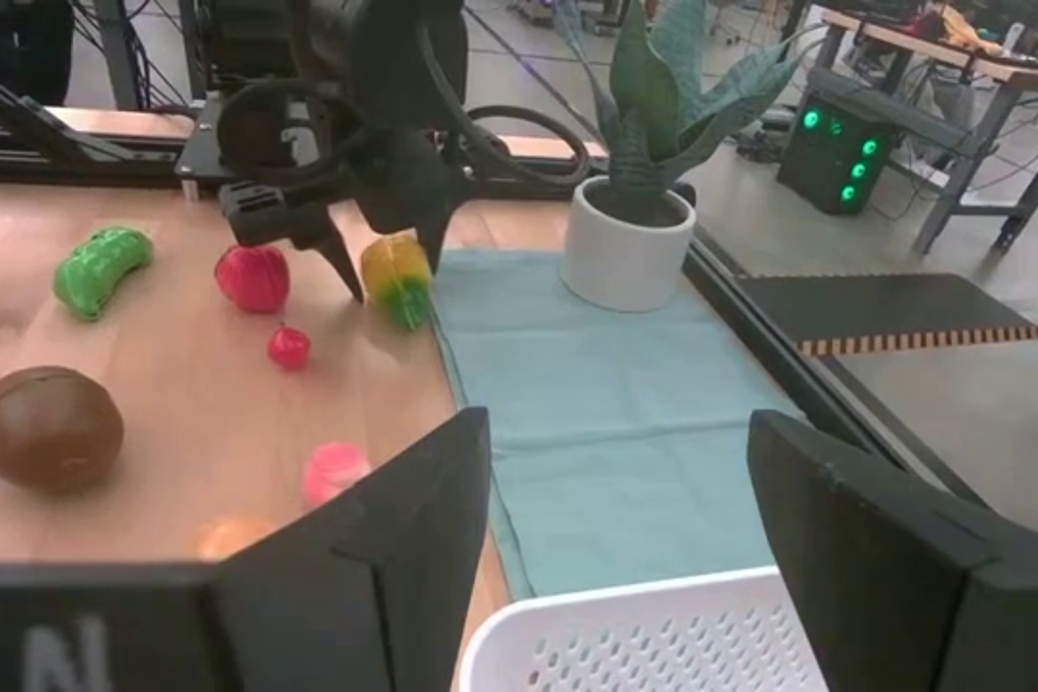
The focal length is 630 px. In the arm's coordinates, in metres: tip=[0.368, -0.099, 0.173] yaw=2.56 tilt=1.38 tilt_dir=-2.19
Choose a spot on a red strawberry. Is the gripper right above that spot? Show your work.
Red strawberry: at (252, 279)
Going straight down, the gripper lands: below the image
Gap right in the image ≈ -0.183 m
Gap up in the image ≈ 0.283 m
Image right, in the arm's axes = (cos(yaw), sin(yaw)) = (cos(2.56), sin(2.56)) = (-0.836, 0.549)
Image up, in the arm's axes = (-sin(yaw), cos(yaw)) = (-0.549, -0.836)
Move = gap right · image right + gap up · image up = -0.183 · (-0.836, 0.549) + 0.283 · (-0.549, -0.836) = (-0.002, -0.337) m
Target = tip + move = (0.368, -0.099) + (-0.002, -0.337) = (0.366, -0.436) m
Distance to move = √((-0.002)² + (-0.337)²) = 0.337 m
Lined up (within 0.02 m)? 0.337 ≥ 0.02, so no
